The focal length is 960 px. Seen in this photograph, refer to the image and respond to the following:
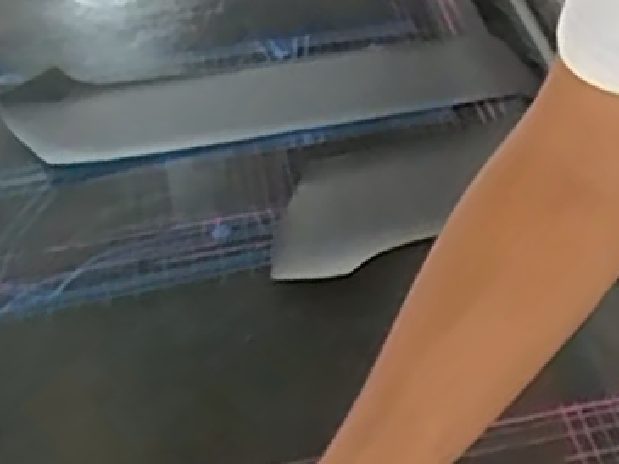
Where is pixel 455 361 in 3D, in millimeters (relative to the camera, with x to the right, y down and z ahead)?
(63, 55, 415)

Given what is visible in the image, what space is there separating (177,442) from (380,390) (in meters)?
0.18

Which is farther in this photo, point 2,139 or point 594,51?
point 2,139

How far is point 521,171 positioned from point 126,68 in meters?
0.50

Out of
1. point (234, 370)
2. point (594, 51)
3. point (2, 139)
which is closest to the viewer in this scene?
point (594, 51)

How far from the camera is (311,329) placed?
609mm

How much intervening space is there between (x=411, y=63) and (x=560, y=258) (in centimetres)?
42.5

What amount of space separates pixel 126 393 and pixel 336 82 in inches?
12.66

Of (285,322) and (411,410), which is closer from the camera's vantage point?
(411,410)

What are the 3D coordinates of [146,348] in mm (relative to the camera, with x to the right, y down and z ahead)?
(-104, 73, 621)

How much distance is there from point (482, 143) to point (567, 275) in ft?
1.02

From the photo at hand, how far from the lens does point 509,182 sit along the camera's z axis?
419 mm

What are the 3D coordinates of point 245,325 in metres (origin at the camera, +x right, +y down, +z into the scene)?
(-0.041, 0.059, 0.621)

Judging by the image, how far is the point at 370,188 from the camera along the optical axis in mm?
697

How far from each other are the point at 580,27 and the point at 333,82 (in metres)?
0.44

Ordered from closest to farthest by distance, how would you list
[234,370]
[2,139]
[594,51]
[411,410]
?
[594,51]
[411,410]
[234,370]
[2,139]

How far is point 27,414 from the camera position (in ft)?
1.95

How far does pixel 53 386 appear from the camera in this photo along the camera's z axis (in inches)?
23.86

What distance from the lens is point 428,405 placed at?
16.46 inches

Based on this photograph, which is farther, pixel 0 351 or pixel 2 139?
pixel 2 139

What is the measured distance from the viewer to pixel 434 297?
43.0cm

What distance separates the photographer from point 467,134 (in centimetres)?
72.1

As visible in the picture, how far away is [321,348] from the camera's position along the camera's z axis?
59.7 cm
